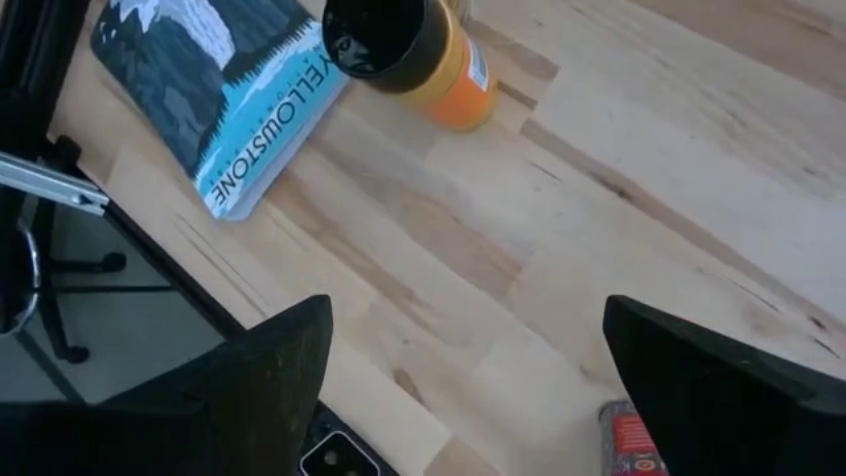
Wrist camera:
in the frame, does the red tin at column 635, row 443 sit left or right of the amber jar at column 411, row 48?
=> right
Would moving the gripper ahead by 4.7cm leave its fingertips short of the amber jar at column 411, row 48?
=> Yes.
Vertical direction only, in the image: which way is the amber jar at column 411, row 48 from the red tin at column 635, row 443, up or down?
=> up
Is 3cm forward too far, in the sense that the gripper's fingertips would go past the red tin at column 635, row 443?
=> No.
